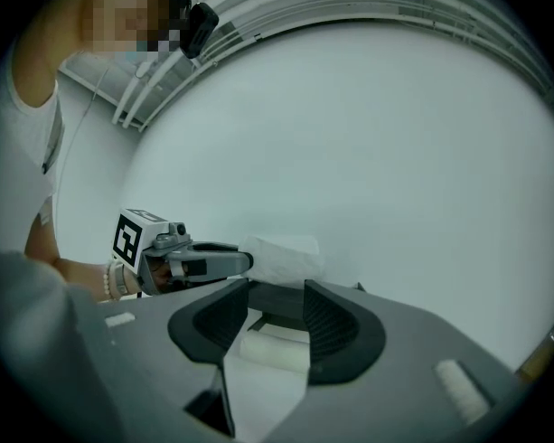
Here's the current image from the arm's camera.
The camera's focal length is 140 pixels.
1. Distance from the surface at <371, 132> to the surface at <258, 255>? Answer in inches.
Estimated: 11.1 in.
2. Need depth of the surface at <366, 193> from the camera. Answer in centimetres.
Roughly 18.6 cm from the viewpoint.
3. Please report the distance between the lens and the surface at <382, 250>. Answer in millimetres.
I'd estimate 165 mm.
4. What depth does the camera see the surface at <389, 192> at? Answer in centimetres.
The surface at <389, 192> sits about 17.1 cm away.
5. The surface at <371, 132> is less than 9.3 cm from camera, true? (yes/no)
no
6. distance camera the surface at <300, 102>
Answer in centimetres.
26.0 cm or so.
